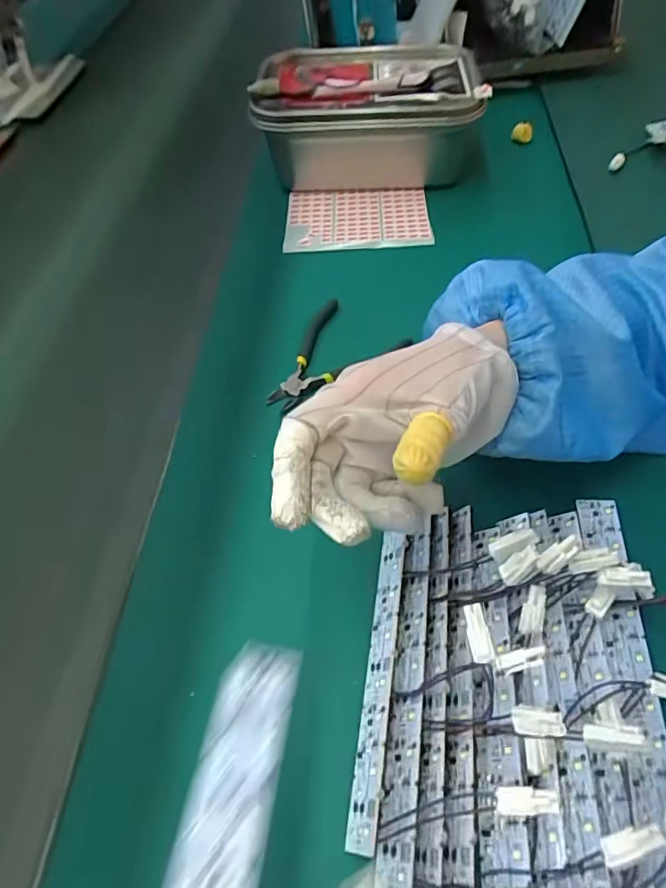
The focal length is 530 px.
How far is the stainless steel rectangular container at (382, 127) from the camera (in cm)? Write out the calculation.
Edges: (249, 113), (487, 106)
Physical size ~ 26.2 cm
Size in the image = sqrt((487 - 249)**2 + (113 - 106)**2) = 238 px
Depth = focal length * physical size / size in the image = 530 * 26.2 / 238 = 58.3 cm
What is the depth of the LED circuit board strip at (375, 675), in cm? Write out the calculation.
Edges: (397, 535), (358, 855)
Physical size ~ 17.7 cm
Size in the image = sqrt((397 - 358)**2 + (855 - 535)**2) = 322 px
Depth = focal length * physical size / size in the image = 530 * 17.7 / 322 = 29.1 cm
